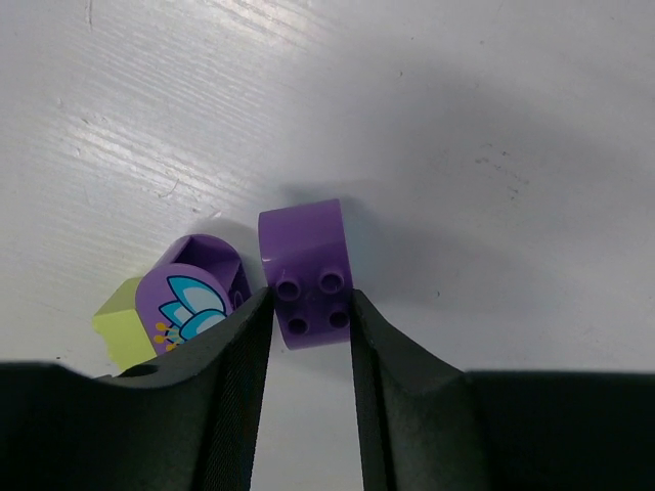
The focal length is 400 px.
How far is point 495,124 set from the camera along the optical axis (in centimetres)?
16.2

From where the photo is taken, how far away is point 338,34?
0.148 m

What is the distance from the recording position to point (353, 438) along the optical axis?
23.2 cm

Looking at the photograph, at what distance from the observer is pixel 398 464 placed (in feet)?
0.208

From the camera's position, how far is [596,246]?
0.601 feet

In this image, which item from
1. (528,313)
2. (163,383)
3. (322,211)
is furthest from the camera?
(528,313)

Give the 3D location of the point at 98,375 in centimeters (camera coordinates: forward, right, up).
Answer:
(21.8, -12.5, -7.0)

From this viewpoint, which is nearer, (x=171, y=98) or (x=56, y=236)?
(x=171, y=98)

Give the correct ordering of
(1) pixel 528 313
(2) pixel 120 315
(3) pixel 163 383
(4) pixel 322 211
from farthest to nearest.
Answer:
(1) pixel 528 313, (2) pixel 120 315, (4) pixel 322 211, (3) pixel 163 383

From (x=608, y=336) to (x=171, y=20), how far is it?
247 millimetres

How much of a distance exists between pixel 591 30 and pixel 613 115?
0.114 feet

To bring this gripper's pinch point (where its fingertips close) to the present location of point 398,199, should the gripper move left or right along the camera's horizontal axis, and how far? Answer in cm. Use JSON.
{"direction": "right", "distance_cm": 3.7}

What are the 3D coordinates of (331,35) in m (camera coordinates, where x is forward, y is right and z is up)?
(0.149, 0.002, 0.079)

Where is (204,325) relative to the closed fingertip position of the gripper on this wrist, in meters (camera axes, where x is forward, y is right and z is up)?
(0.014, -0.044, -0.014)

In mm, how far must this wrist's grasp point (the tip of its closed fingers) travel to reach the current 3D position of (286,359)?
74

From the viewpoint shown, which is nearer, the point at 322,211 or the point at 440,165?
the point at 322,211

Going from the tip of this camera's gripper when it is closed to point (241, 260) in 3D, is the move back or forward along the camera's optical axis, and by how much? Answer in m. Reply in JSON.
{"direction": "forward", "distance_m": 0.036}

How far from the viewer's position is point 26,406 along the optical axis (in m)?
0.033

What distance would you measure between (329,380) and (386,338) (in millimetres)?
127

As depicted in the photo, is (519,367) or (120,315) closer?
(120,315)

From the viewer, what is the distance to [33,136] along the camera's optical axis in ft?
0.534

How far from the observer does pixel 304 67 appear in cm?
15.3

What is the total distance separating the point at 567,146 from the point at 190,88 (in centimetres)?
15.5

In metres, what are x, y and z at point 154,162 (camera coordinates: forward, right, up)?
(0.167, -0.072, 0.036)

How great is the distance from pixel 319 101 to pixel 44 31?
4.15 inches

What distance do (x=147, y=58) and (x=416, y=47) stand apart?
10.2 cm

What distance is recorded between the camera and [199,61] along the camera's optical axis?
0.498 ft
